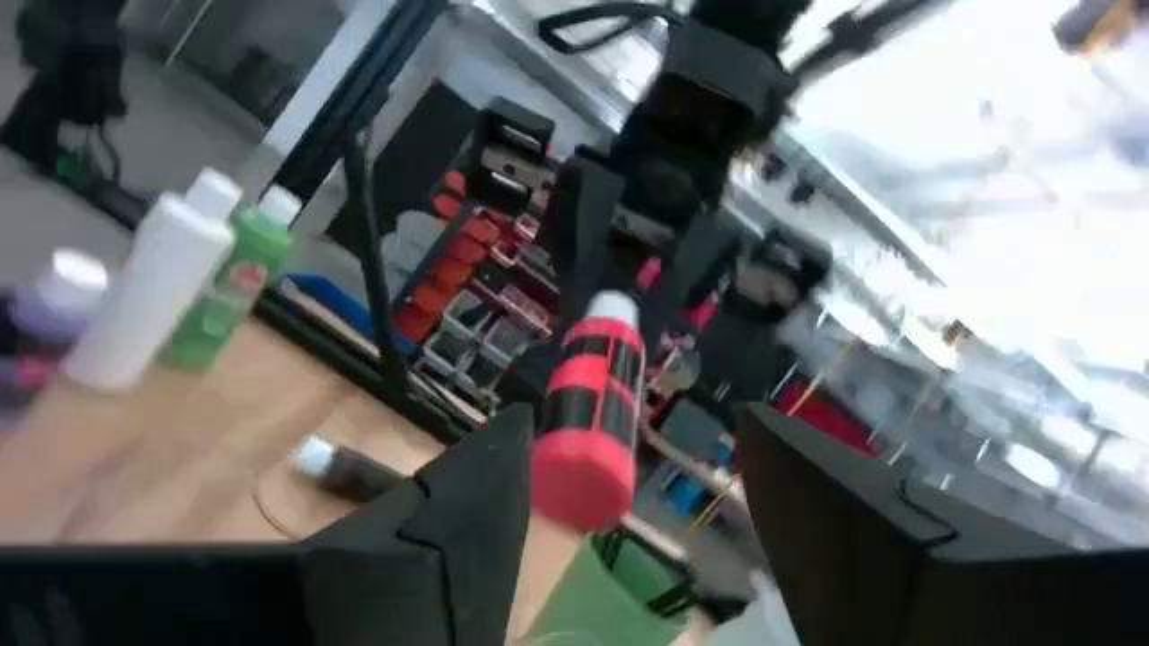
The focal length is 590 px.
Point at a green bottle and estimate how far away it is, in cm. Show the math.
Pixel: (248, 270)
Edge pixels: (189, 370), (284, 191)
Size in pixels = sqrt((284 - 189)^2 + (370 - 191)^2) = 203 px
Physical size ≈ 16.6 cm
Distance = focal length * physical size / size in pixels = 590 * 16.6 / 203 = 48.2 cm
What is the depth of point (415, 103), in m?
3.631
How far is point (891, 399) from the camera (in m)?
4.052
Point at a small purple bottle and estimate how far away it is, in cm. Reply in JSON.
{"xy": [49, 307], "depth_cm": 30.0}
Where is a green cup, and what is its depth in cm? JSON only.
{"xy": [596, 611], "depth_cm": 35.0}
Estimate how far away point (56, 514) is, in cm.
29.3
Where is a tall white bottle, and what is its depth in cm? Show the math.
Pixel: (185, 239)
Edge pixels: (83, 383), (202, 213)
Size in pixels = sqrt((202 - 83)^2 + (383 - 213)^2) = 208 px
Physical size ≈ 14.0 cm
Distance = focal length * physical size / size in pixels = 590 * 14.0 / 208 = 39.7 cm
